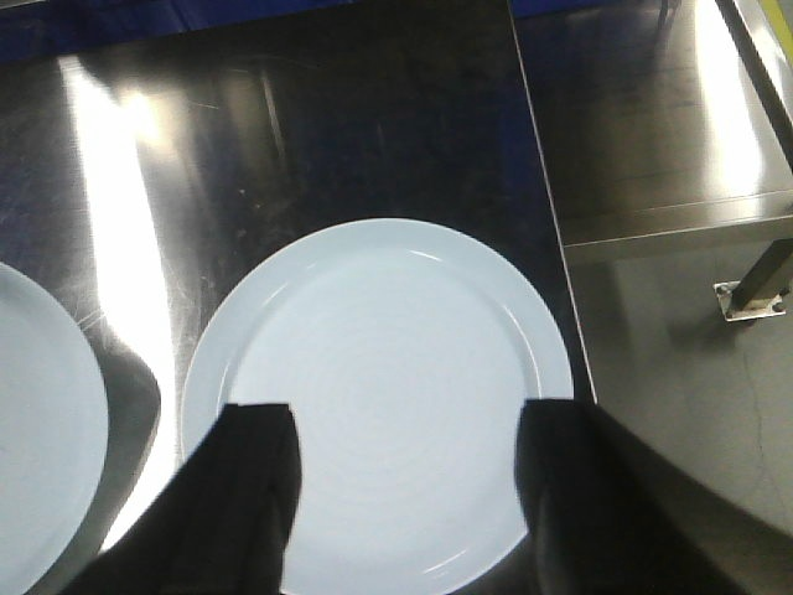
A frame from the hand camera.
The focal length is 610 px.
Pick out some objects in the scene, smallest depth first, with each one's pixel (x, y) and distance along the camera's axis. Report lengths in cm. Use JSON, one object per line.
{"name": "white plate", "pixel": [405, 356], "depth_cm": 31.0}
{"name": "white plate", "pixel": [53, 412], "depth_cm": 32.7}

